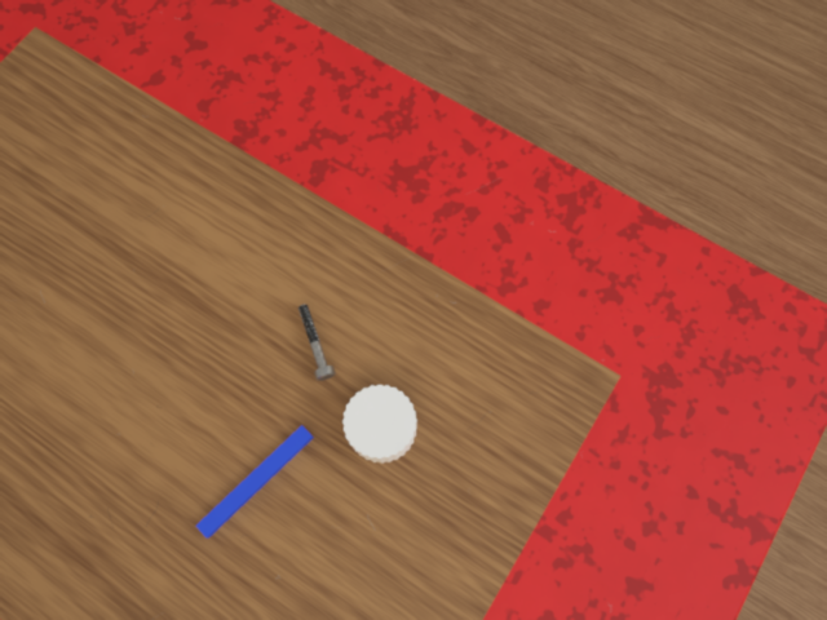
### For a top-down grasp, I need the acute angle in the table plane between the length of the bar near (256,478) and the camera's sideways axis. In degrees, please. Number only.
45

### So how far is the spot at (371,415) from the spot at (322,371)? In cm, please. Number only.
4.0

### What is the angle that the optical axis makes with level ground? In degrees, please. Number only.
72

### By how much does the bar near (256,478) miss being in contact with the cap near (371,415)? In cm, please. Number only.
1.9

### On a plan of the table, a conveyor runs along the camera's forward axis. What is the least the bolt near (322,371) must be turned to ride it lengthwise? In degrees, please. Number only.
18

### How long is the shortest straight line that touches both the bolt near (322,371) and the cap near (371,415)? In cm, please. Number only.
2.0

